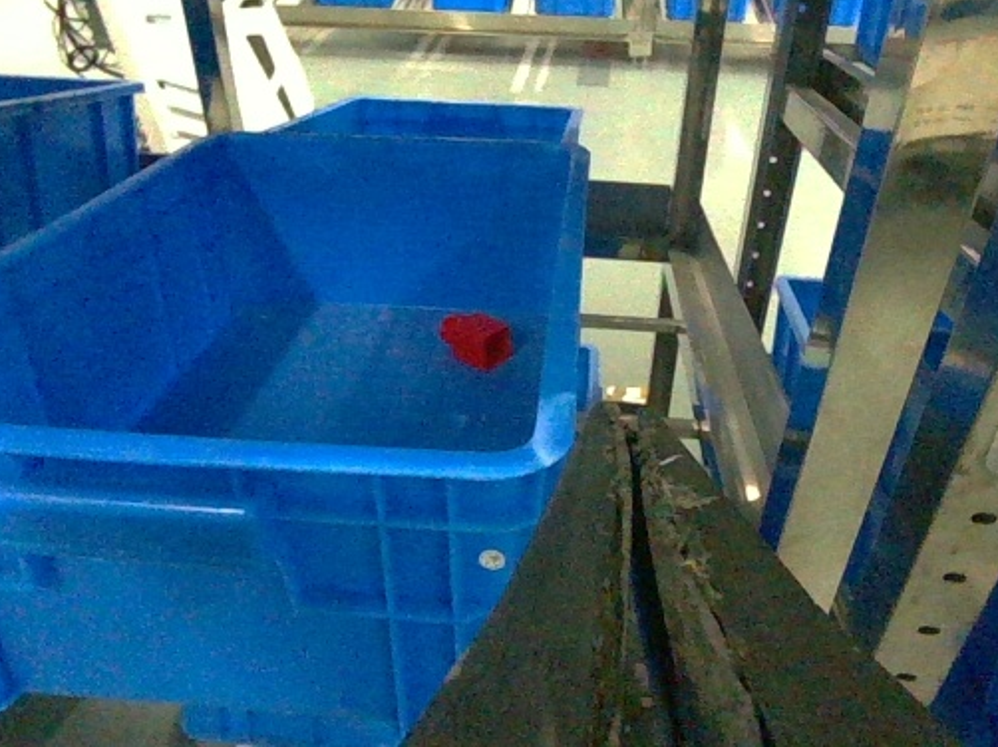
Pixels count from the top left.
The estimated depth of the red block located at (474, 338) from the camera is 640 mm.
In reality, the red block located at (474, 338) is 58 mm wide.
